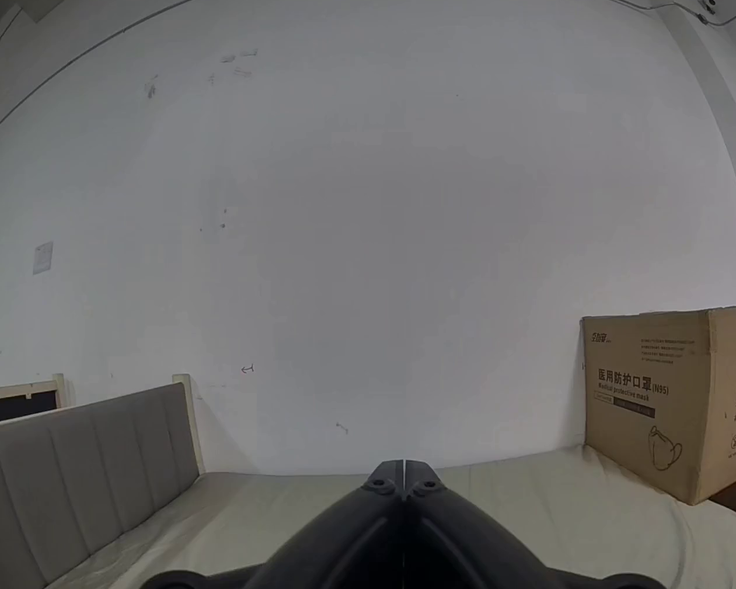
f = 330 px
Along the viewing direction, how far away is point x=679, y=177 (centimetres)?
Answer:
108.8 centimeters
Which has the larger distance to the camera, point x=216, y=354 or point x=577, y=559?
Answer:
Point x=216, y=354
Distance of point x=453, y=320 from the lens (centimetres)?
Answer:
111.4 centimeters
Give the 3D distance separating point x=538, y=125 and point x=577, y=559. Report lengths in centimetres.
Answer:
148.8 centimeters
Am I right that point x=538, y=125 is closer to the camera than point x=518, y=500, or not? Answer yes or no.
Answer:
No
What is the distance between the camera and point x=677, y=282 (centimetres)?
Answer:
104.9 centimeters
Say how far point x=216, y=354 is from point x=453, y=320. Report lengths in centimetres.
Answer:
87.9 centimeters
